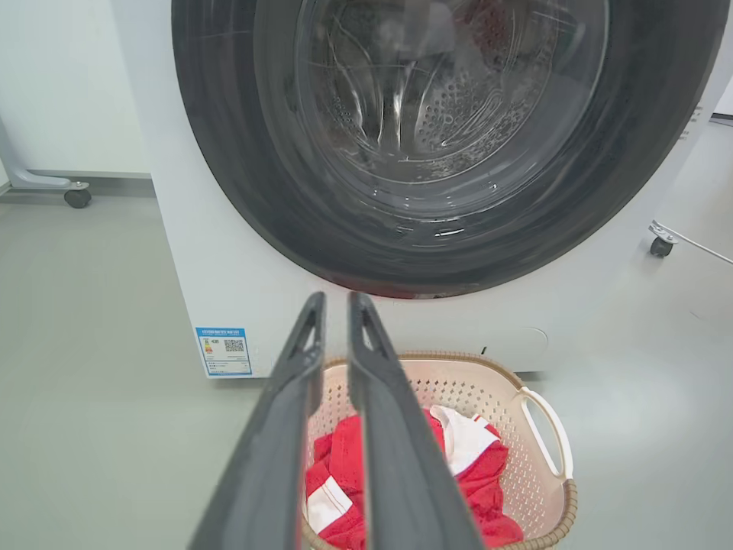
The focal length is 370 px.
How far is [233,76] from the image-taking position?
33.0 centimetres

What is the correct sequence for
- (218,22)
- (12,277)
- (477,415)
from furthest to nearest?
(12,277)
(477,415)
(218,22)

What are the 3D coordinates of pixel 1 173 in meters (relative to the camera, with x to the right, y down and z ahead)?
(-1.065, -0.303, 0.970)

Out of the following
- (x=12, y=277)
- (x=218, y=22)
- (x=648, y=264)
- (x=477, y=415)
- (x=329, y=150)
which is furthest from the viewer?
(x=648, y=264)

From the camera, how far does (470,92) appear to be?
42.9cm

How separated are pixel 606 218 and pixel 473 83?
0.23 meters

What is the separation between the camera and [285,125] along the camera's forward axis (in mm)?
374

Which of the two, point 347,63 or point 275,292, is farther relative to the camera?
point 275,292

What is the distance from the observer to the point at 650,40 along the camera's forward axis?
1.214ft

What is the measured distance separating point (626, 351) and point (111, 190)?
1.48 metres

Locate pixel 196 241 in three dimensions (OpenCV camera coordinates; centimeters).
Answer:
(-20.9, -4.1, 44.3)

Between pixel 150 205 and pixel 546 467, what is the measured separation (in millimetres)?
1195

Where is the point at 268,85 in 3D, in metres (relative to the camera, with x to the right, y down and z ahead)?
(-0.092, -0.179, 0.348)

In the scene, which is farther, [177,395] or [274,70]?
[177,395]

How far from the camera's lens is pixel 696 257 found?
1.21 metres

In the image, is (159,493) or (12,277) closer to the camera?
(159,493)

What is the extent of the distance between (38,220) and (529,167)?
4.068ft

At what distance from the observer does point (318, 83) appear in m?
0.38

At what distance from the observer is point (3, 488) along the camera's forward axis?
427 millimetres

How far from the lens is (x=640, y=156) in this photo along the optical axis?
42.8 centimetres

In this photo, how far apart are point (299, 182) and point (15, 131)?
1.16 metres

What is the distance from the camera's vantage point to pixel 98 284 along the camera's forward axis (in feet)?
2.56

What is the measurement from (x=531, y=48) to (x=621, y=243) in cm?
28.0
